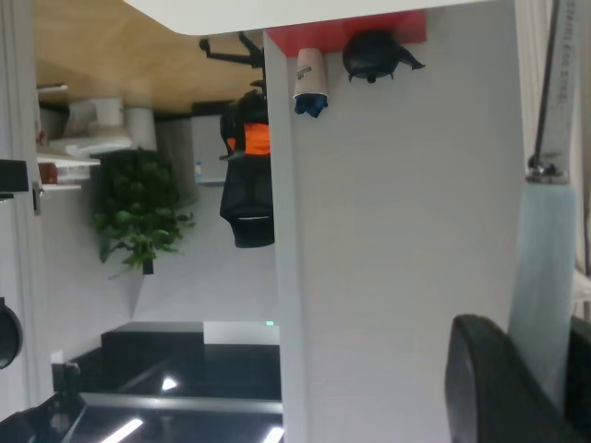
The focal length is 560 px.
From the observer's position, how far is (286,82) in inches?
63.31

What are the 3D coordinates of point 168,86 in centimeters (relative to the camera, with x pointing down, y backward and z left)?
(-111.9, -447.2, 104.6)

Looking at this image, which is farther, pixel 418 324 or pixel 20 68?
pixel 20 68

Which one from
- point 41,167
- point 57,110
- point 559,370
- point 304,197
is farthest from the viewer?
point 57,110

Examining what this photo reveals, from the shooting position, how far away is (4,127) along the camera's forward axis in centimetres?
189.8

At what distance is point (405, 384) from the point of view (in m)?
1.621

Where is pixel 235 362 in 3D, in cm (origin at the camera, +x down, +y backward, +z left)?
(113.4, -478.3, 56.2)

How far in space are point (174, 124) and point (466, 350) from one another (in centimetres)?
537.7

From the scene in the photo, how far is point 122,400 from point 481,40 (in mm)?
4249

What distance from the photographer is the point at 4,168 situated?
0.471 meters

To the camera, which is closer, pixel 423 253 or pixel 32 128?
pixel 423 253

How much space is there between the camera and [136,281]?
538.8 centimetres

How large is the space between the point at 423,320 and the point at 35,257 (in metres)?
1.379

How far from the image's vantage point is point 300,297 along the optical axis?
1.682m

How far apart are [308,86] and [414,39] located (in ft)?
0.963

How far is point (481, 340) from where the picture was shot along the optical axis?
0.111 meters

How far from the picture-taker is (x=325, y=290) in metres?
1.655
